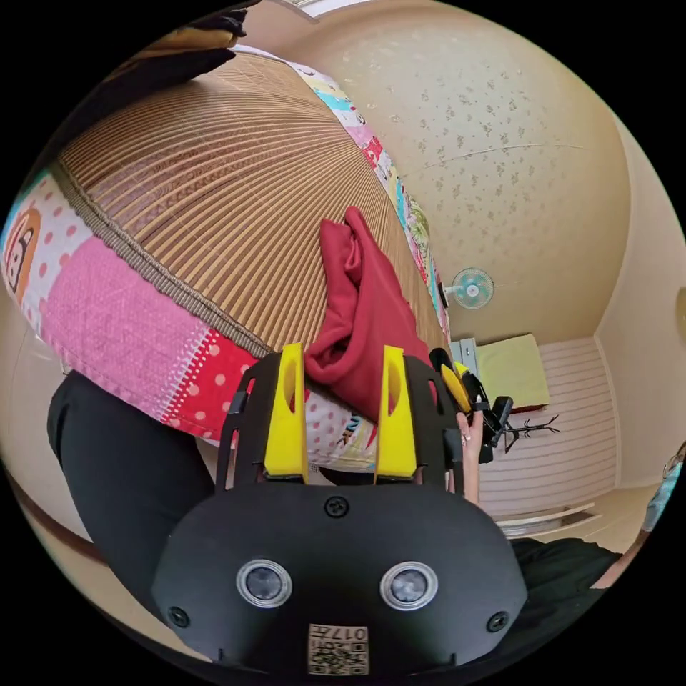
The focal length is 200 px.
The estimated depth of the mat seen at [215, 193] from the camera is 0.15 m.
Checking the spot at pixel [228, 191] against the spot at pixel [314, 172], the farther from the camera turns out to be the spot at pixel [314, 172].
The depth gap between the spot at pixel [449, 256] and the farther spot at pixel [466, 318] is 0.69 m.
For the spot at pixel [314, 193] versus the spot at pixel [408, 199], closer to the camera is the spot at pixel [314, 193].
The spot at pixel [293, 323] is at a depth of 0.23 m.
